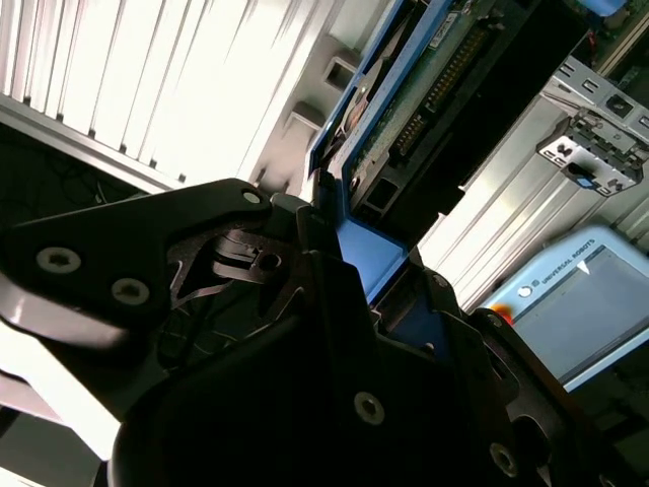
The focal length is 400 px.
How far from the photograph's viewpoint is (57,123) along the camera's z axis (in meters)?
0.483

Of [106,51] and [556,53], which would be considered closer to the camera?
[556,53]

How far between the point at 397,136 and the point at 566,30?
5.1 centimetres

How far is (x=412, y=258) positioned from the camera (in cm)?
13.8

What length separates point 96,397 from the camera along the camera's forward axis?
0.063m

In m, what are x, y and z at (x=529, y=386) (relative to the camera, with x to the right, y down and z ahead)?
(0.055, 0.039, 0.106)

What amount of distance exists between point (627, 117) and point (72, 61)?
0.540 metres

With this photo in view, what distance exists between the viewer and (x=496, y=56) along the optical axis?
10.8 centimetres

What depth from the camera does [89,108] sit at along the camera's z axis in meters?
0.475

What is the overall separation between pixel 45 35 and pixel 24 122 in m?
0.112

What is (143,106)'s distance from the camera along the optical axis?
1.542 ft

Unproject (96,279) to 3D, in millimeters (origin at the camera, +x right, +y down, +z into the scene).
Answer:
(-39, 7, 68)

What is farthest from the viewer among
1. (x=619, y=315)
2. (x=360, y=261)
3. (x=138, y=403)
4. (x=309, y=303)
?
(x=619, y=315)

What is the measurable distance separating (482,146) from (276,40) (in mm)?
375

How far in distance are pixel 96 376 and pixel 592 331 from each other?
67.0 centimetres

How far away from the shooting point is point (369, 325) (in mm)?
85

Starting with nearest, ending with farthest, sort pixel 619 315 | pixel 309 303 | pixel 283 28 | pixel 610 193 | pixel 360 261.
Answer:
pixel 309 303 < pixel 360 261 < pixel 610 193 < pixel 283 28 < pixel 619 315

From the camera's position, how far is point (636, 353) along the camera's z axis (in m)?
1.642

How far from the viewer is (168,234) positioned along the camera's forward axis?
85 millimetres

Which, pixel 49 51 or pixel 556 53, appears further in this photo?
pixel 49 51

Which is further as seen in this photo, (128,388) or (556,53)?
(556,53)

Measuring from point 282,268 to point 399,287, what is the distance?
0.042m

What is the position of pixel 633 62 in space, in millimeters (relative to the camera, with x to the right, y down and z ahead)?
(316, -182, 405)
